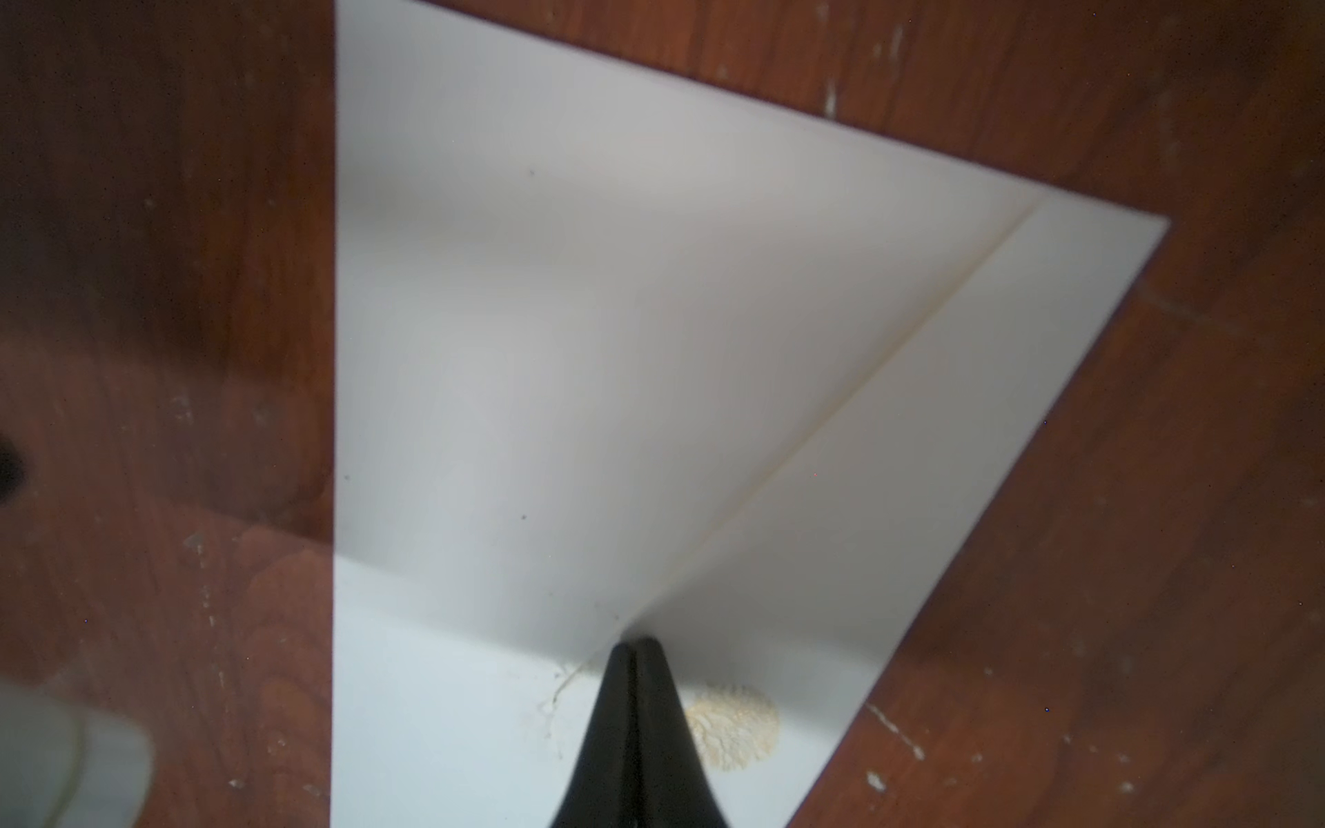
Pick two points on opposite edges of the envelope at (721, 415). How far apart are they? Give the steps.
True size: about 11.6 cm
Edges: (336, 413), (1041, 418)
Size in the image = sqrt((1041 - 336)^2 + (418 - 413)^2) = 705 px
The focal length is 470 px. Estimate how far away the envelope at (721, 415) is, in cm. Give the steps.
Depth = focal length * true size / size in the image = 470 * 11.6 / 705 = 7.7 cm
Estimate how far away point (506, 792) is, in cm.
11.8
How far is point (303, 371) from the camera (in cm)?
8.4
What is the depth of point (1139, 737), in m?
0.087
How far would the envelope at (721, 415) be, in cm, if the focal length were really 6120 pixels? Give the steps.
Depth = focal length * true size / size in the image = 6120 * 11.6 / 705 = 100.7 cm
